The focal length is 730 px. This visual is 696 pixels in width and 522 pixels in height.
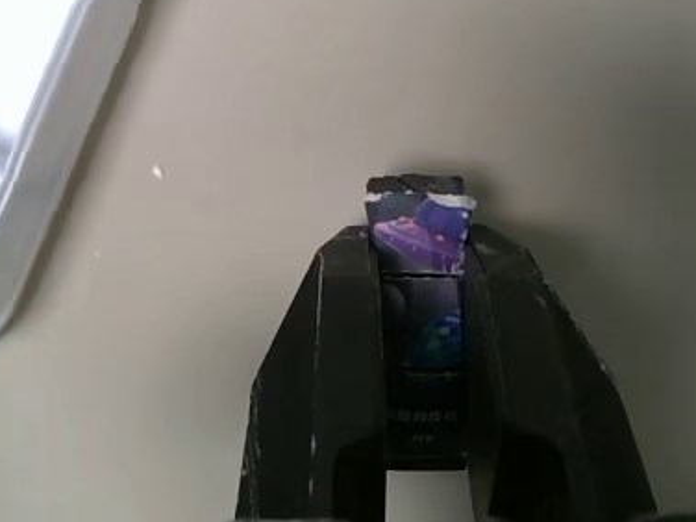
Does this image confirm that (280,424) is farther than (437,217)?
No

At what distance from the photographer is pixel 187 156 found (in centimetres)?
12.6

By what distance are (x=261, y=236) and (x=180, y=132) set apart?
0.023 m

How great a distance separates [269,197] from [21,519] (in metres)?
0.070

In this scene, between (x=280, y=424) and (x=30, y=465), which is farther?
(x=30, y=465)

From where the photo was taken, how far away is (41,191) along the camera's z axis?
124 millimetres

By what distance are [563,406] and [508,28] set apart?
0.222 feet

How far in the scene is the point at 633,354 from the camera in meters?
0.123

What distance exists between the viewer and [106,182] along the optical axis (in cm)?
12.8

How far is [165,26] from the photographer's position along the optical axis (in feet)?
0.412

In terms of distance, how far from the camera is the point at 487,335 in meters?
0.092

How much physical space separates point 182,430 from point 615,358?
0.245ft

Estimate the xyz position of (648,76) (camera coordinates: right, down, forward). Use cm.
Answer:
(5.1, -3.1, 12.0)

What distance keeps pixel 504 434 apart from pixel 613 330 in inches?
2.04

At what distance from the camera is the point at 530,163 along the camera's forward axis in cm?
12.2

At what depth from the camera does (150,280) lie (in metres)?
0.127

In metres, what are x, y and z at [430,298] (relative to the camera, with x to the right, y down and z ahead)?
(0.012, 0.006, 0.110)

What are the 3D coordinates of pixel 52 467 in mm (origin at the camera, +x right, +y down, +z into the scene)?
(-51, 35, 128)

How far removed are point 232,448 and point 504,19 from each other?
8.6 centimetres

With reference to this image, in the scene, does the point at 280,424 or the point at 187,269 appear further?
the point at 187,269

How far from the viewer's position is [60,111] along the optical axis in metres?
0.119
